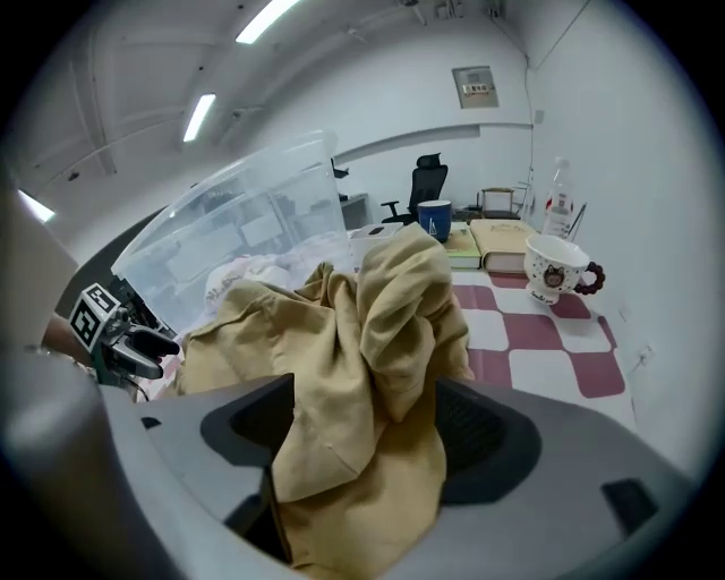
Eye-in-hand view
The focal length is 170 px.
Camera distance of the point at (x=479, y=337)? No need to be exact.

20 centimeters

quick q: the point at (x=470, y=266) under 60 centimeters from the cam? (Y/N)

Y

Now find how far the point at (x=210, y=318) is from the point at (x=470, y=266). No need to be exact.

74 centimeters

